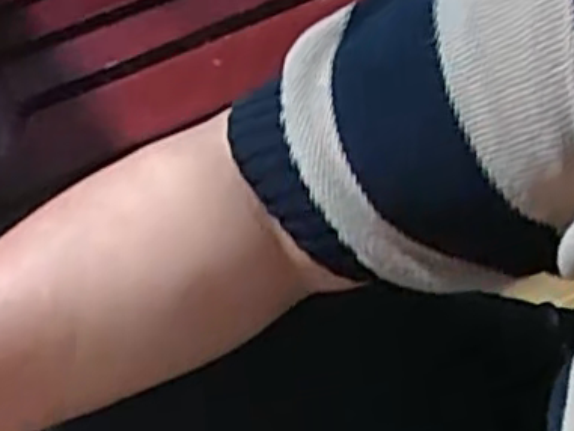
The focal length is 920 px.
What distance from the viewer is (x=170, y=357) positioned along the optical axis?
349mm

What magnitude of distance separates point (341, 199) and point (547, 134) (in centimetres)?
7.6

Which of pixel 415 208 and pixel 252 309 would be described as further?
pixel 252 309

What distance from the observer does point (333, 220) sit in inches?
13.04

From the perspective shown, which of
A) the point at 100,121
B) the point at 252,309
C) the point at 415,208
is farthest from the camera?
the point at 100,121

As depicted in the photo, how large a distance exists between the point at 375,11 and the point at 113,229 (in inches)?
4.93

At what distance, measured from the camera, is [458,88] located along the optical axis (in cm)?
29.0

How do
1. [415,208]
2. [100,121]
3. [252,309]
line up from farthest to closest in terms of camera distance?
1. [100,121]
2. [252,309]
3. [415,208]

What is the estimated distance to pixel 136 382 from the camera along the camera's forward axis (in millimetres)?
350

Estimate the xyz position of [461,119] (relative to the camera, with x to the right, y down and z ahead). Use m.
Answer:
(0.055, -0.030, 0.292)

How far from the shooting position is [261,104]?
35.2 cm

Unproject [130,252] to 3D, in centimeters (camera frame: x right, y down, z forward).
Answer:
(-5.7, 1.3, 33.2)

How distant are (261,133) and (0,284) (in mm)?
109

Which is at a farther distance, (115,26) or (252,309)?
(115,26)

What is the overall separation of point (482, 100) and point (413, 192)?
48 millimetres

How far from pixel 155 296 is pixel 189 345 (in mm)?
29

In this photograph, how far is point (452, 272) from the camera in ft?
1.129

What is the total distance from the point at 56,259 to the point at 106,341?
0.113ft

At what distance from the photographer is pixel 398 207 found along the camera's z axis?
1.064 ft

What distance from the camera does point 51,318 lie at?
32.1 centimetres

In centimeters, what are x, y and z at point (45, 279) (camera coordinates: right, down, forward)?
(-8.6, 2.3, 32.5)

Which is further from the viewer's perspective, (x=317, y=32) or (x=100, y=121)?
(x=100, y=121)

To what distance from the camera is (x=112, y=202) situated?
341 millimetres
